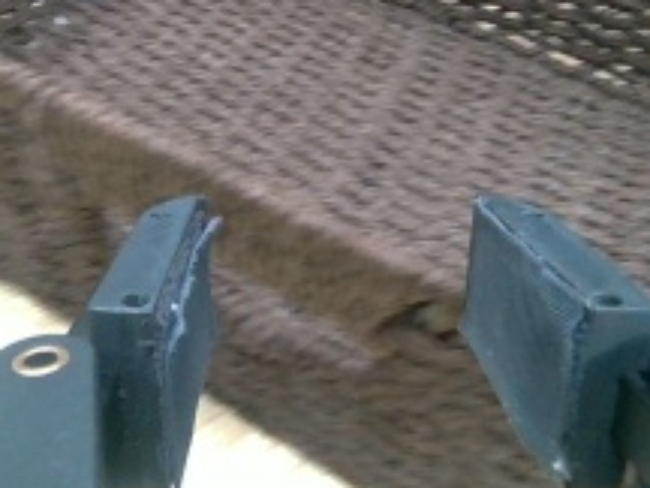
Can you tell if point (525, 19) is closer to the camera than point (154, 405)?
Answer:
no
Can you tell if point (431, 429) is closer to the camera than point (362, 88)?
Answer:
yes
Can you tell if point (73, 362) is closer to the camera than point (558, 158)?
Answer:
yes
What's the range from the camera to point (94, 88)?
Answer:
Approximately 0.30 m.
